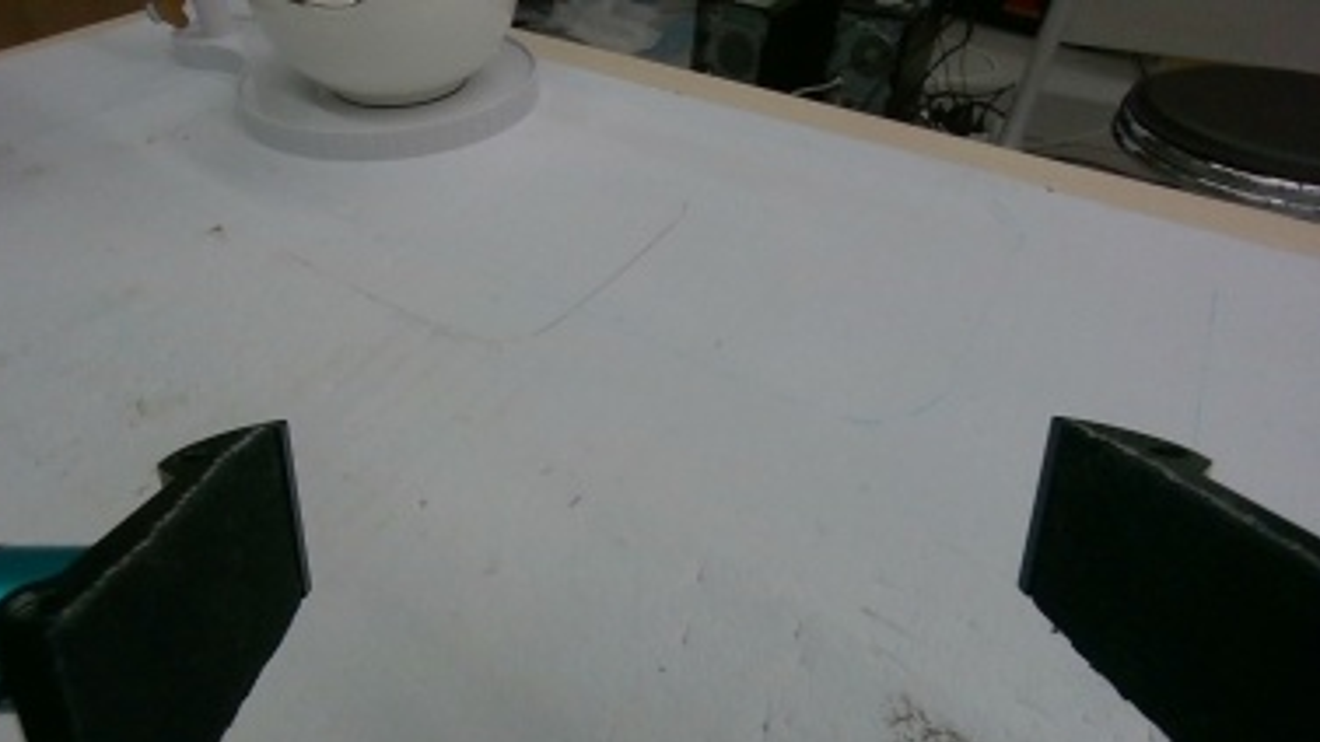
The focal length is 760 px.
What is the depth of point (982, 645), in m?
0.188
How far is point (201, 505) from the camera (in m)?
0.070
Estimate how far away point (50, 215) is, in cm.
34.8
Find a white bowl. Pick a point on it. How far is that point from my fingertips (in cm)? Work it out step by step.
Where the fingertips would meet: pixel (640, 463), depth ≈ 11.2 cm
White bowl: pixel (386, 50), depth ≈ 35.4 cm
Forward = object depth − fingertip depth = 35.4 − 11.2 = 24.2 cm
Right of the fingertips ≈ -9.9 cm
Down from the fingertips ≈ -17.9 cm
Total distance = √(forward² + right² + down²) = √(24.2² + (-9.9)² + (-17.9)²) = 31.7 cm
